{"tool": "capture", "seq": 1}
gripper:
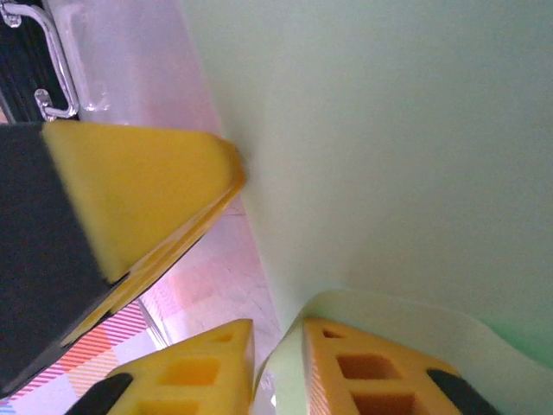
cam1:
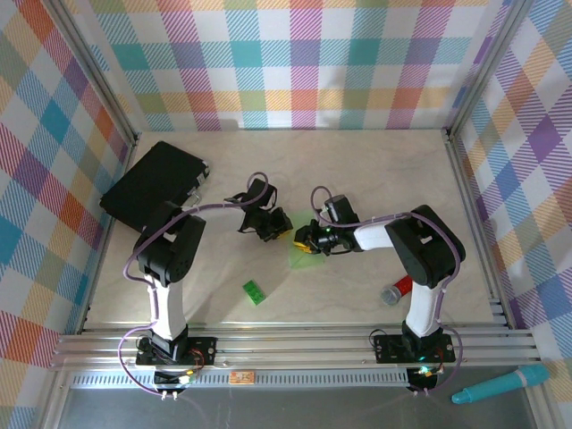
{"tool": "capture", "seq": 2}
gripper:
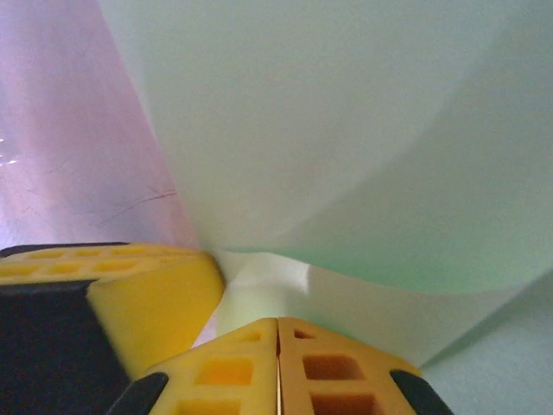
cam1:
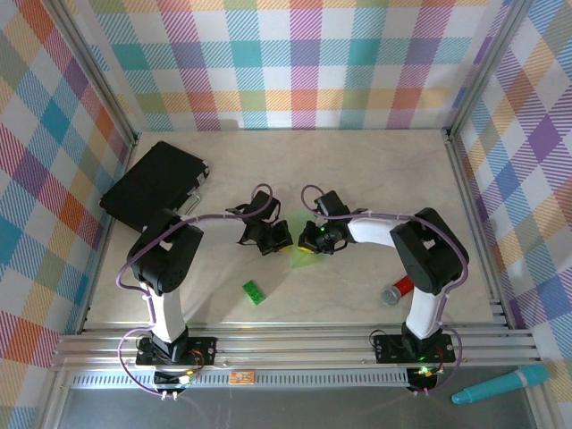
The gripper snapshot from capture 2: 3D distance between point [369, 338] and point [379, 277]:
0.7 inches
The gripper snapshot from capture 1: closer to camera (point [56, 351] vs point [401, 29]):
point [401, 29]
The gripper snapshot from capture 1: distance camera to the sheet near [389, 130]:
2.3 inches
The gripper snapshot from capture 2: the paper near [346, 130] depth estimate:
2.6 inches
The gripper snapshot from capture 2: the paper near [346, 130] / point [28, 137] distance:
7.2 inches
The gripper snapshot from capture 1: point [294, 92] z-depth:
3.0 inches
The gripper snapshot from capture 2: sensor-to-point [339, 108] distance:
2.6 inches
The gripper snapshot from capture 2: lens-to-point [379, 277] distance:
2.9 inches
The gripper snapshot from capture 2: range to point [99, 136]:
5.1 inches
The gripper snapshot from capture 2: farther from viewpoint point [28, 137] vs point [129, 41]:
point [28, 137]
